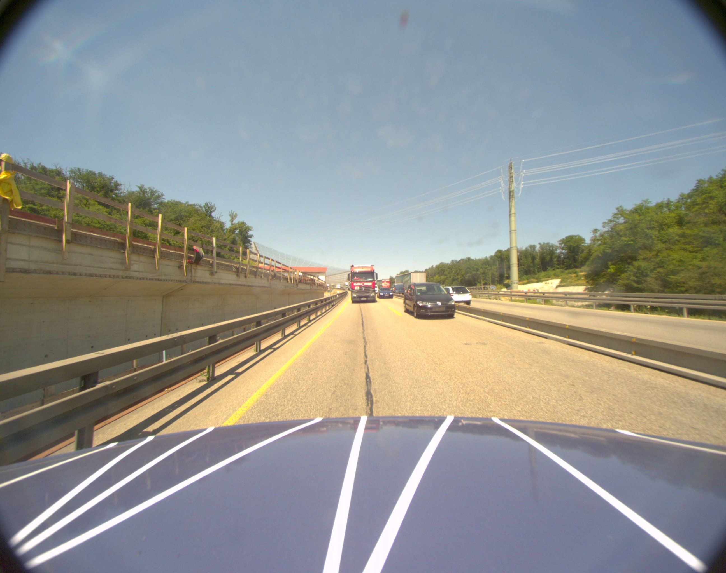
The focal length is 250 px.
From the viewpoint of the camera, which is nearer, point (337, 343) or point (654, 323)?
point (337, 343)

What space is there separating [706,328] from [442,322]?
823cm

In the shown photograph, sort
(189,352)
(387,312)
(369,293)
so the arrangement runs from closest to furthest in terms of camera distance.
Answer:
(189,352)
(387,312)
(369,293)

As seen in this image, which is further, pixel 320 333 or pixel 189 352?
pixel 320 333

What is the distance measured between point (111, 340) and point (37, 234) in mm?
4110

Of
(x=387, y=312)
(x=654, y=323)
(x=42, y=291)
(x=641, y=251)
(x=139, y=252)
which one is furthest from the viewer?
(x=641, y=251)

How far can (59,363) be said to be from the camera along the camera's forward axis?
22.9ft

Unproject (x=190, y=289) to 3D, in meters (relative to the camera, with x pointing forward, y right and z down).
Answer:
(11.11, -7.61, 0.03)

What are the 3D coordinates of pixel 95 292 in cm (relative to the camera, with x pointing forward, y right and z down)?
(737, -777, 8)

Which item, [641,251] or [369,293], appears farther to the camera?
[641,251]

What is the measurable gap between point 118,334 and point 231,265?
6.48 m

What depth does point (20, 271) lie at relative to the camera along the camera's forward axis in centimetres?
541

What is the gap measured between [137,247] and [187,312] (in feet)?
15.9

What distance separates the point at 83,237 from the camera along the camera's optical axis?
6735 mm

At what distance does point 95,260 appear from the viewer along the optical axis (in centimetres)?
694

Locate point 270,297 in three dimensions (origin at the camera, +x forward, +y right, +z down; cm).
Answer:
(2367, -873, 74)

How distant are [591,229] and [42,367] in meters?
86.3

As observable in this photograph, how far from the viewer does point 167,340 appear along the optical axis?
10.9m

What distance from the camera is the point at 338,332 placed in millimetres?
9569

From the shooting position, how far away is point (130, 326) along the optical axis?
913 cm

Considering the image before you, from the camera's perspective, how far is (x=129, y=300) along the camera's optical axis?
9.03 meters

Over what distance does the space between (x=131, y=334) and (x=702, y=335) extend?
59.3ft

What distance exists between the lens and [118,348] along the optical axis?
8.69 meters
